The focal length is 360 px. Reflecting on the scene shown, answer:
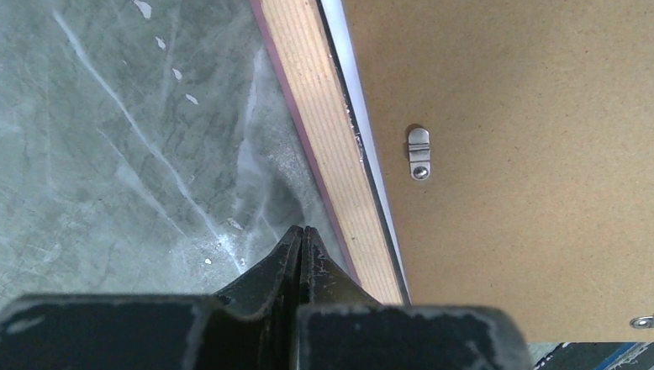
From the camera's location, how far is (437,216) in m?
0.16

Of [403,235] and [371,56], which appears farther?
[403,235]

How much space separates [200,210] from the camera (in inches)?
5.57

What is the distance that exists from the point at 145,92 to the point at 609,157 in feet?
0.56

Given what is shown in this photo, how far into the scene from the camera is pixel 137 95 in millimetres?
119

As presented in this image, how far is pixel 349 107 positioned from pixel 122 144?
0.08 meters

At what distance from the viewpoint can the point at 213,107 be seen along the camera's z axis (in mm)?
128

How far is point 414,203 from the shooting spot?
0.531 feet

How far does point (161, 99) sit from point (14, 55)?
41 mm

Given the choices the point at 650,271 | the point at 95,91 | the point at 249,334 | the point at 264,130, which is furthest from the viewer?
the point at 650,271

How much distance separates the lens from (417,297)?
0.627ft

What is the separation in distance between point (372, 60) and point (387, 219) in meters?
0.07

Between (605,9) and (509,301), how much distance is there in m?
0.13

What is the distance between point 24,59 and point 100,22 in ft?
0.08

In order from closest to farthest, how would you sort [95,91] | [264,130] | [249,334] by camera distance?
[249,334]
[95,91]
[264,130]

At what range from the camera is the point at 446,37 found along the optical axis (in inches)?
4.97

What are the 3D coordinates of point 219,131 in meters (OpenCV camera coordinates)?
(-0.039, -0.019, 0.132)

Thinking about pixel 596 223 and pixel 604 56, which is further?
pixel 596 223

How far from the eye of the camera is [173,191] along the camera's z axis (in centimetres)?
13.5

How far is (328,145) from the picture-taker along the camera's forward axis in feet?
0.46

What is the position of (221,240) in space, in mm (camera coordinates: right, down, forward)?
(-44, 23, 149)

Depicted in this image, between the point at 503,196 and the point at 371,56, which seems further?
the point at 503,196

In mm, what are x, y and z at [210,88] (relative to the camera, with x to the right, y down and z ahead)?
(-41, -33, 126)
